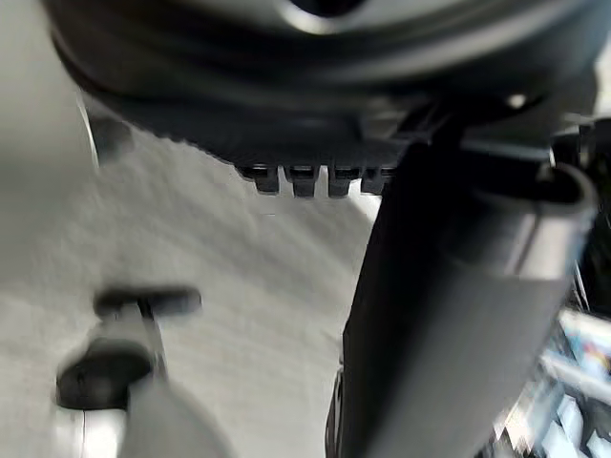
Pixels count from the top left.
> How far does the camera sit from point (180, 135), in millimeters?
approximately 63 millimeters
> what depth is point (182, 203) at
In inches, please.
approximately 22.8 inches
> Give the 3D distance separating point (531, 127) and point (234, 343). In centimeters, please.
approximately 75.8 centimeters
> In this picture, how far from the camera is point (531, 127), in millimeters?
approximately 50 millimeters
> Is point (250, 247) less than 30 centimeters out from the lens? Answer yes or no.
no
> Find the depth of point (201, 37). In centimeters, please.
approximately 3.8 centimeters
